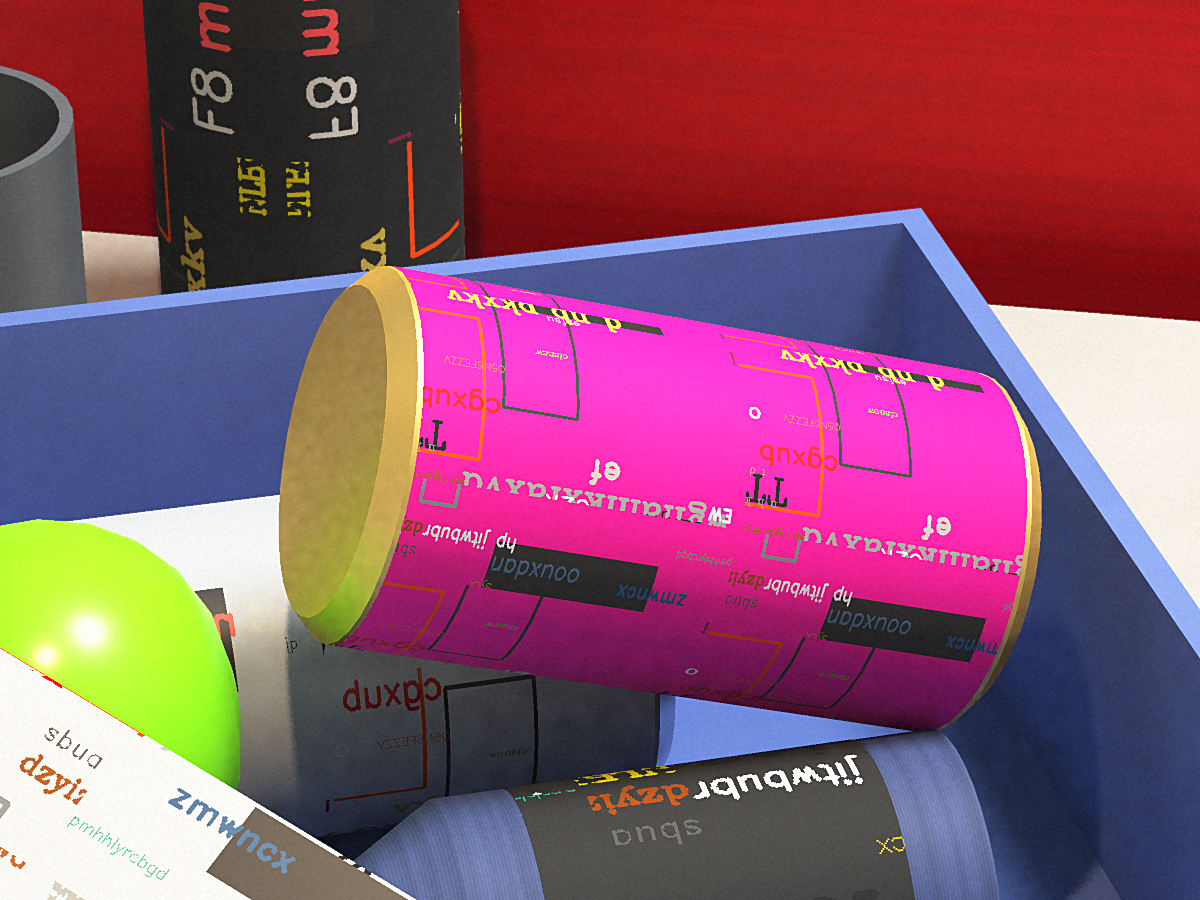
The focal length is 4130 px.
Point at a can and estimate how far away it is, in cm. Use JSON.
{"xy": [655, 504], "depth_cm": 69.5}
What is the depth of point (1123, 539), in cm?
75.8
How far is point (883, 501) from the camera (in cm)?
71.0
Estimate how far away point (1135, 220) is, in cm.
101.7
